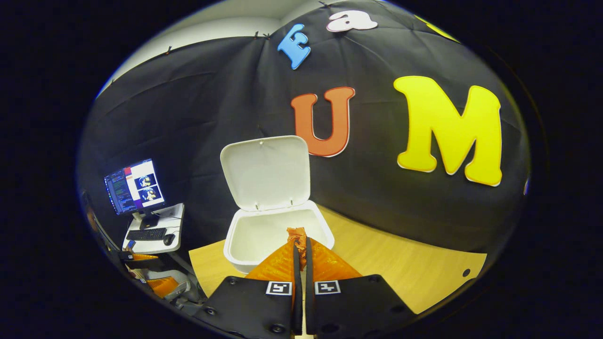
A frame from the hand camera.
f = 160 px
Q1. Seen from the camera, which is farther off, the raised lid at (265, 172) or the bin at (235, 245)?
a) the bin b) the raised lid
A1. b

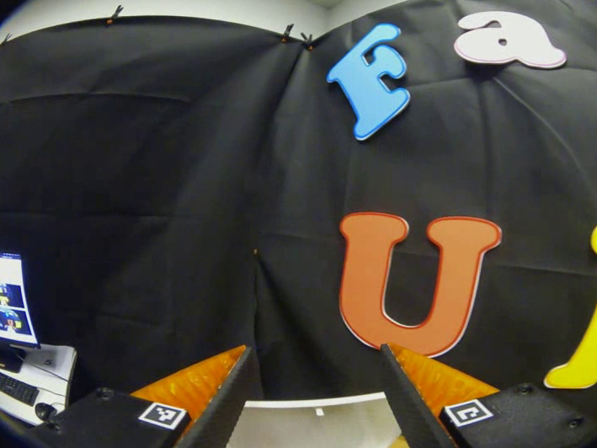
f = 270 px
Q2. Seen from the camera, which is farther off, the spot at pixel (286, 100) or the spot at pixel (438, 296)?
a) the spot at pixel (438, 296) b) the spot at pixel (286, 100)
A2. b

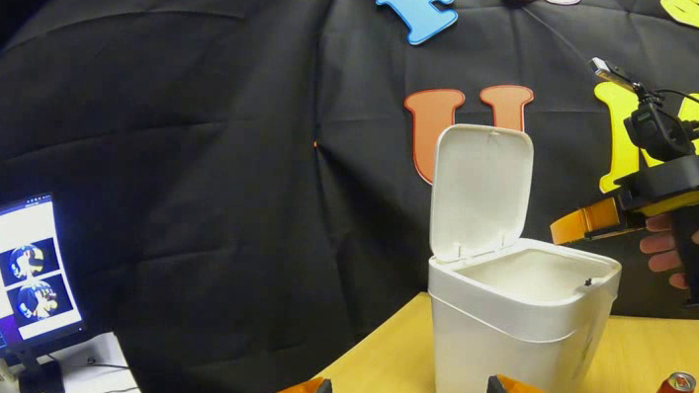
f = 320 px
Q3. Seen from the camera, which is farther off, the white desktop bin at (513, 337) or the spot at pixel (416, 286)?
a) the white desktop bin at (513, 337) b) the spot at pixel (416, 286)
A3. b

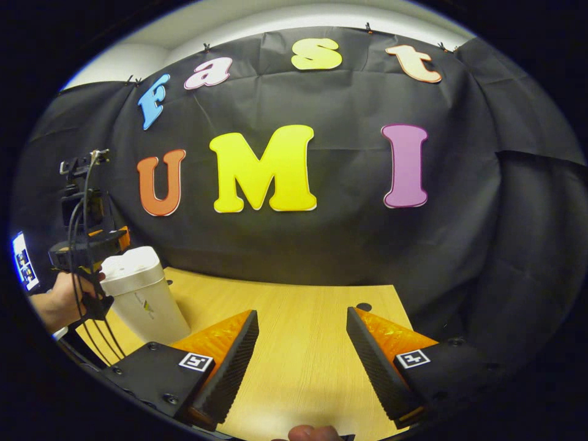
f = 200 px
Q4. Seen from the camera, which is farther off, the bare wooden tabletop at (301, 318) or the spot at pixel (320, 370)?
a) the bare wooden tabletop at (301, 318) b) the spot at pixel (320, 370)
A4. a

